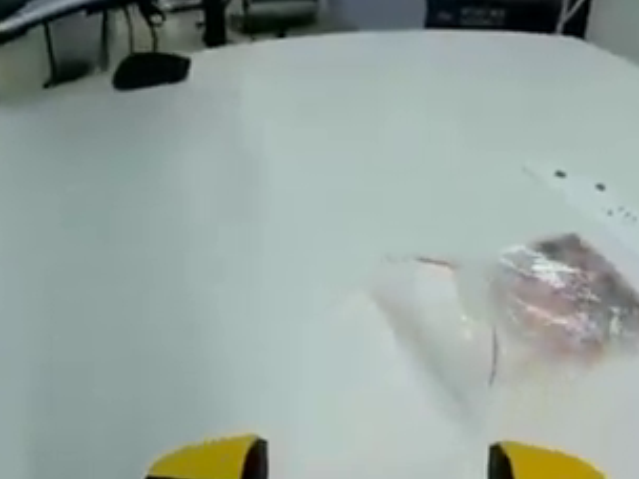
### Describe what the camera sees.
A pale, mostly empty tabletop fills the view, with some clear plastic packaging on the right side, one piece holding something reddish-brown. Two yellow and black gripper tips show at the bottom edge. Some dark objects and furniture are blurred in the background.

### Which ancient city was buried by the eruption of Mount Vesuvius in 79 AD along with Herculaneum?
Pompeii was buried by that eruption.

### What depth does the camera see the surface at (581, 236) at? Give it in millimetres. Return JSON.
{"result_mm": 249}

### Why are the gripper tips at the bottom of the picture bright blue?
They are not blue; the gripper tips are yellow with black.

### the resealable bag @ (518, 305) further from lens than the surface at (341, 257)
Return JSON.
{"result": false}

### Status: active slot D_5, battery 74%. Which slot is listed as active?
The active slot is D_5.

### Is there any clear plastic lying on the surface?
Yes, there is clear plastic packaging lying on it.

